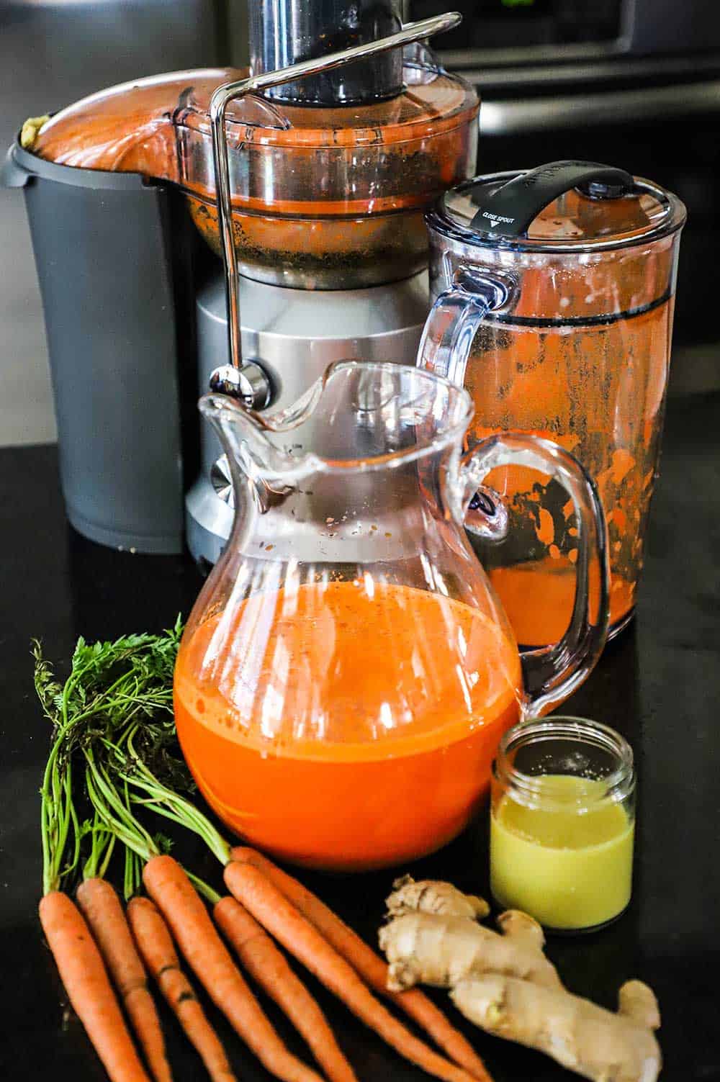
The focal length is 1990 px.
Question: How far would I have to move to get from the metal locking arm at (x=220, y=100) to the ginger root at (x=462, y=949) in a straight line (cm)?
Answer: Around 42.1 cm.

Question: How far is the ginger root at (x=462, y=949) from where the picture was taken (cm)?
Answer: Around 83.1 cm.

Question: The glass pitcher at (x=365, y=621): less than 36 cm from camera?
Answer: No.

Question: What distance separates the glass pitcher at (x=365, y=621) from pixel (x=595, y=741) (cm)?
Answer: Around 11.7 cm.

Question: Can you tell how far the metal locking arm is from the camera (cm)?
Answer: Around 96.5 cm.

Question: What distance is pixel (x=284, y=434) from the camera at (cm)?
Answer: Around 89.4 cm.

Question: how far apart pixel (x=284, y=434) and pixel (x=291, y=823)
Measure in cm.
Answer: Around 17.3 cm.

